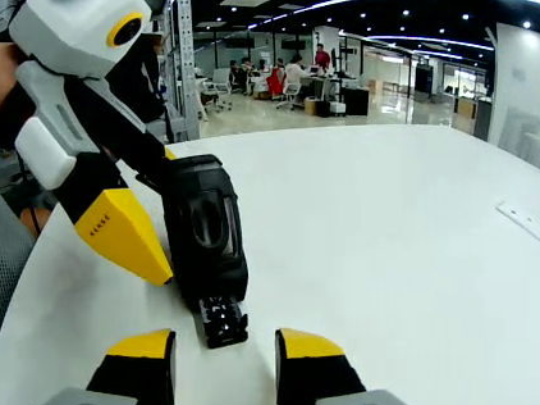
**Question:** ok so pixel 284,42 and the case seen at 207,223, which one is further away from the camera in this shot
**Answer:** Pixel 284,42, by depth.

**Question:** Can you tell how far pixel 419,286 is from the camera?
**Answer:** It's about 18.4 centimeters away.

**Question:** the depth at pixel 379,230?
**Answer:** Roughly 25.2 centimeters.

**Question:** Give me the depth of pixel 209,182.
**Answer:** I'd estimate 16.0 centimeters.

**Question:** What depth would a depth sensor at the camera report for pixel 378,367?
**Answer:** Roughly 12.8 centimeters from the viewpoint.

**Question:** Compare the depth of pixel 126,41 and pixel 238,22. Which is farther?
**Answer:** Pixel 238,22 is more distant.

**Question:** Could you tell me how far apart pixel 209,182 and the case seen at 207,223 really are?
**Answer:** Straight line: 2.5 centimeters.

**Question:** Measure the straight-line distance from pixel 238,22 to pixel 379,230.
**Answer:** Estimated: 644.7 centimeters.

